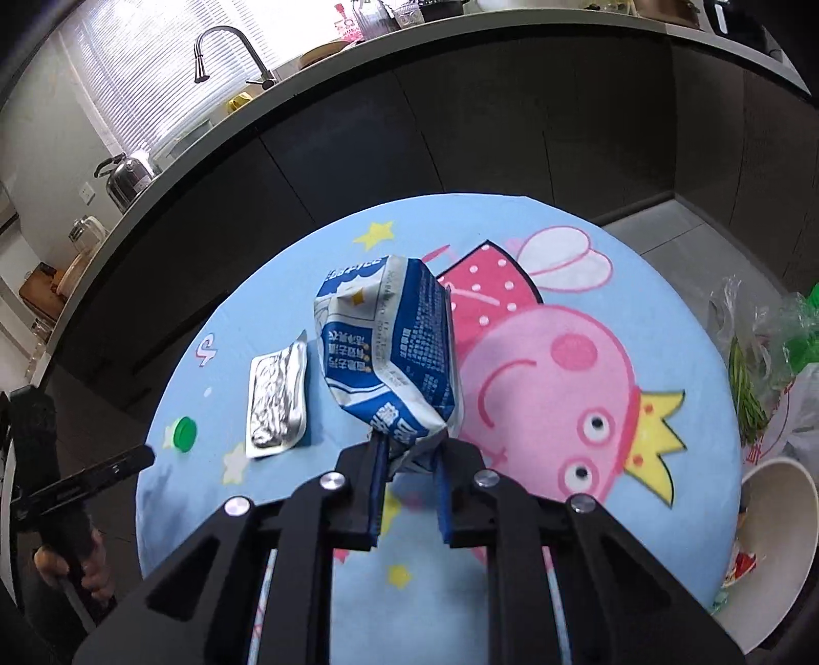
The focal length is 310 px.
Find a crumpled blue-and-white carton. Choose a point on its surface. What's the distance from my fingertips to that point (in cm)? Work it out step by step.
Where the fingertips would meet: at (413, 426), depth ≈ 12.9 cm
Crumpled blue-and-white carton: at (389, 353), depth ≈ 12.2 cm
Ahead = object depth - fingertip depth = 12.2 - 12.9 = -0.7 cm
Right of the fingertips ≈ -0.9 cm
Down from the fingertips ≈ -3.1 cm
Distance = √(ahead² + right² + down²) = √((-0.7)² + (-0.9)² + (-3.1)²) = 3.3 cm
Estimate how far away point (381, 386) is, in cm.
11.2
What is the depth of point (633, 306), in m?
0.17
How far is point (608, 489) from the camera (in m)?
0.12
